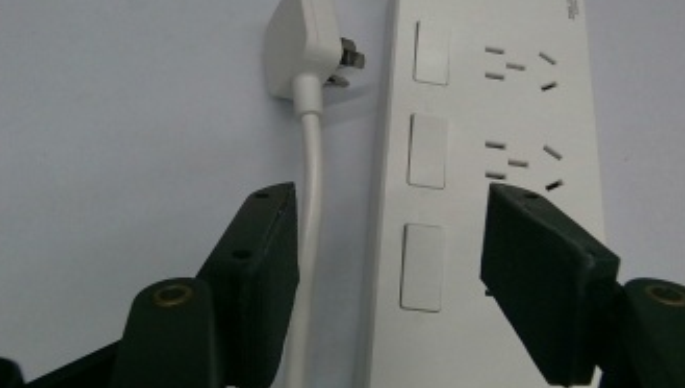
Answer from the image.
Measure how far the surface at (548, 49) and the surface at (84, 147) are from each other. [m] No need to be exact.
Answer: 0.19 m
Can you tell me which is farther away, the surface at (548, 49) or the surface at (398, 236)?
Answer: the surface at (548, 49)
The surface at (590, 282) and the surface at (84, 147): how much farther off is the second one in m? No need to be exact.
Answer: 0.11 m
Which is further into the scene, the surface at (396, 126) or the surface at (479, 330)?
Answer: the surface at (396, 126)
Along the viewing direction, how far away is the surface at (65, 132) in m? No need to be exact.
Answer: 0.18 m
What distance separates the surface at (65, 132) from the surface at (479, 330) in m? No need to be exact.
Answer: 0.17 m
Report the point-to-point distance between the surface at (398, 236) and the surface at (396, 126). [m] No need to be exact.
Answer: 0.04 m
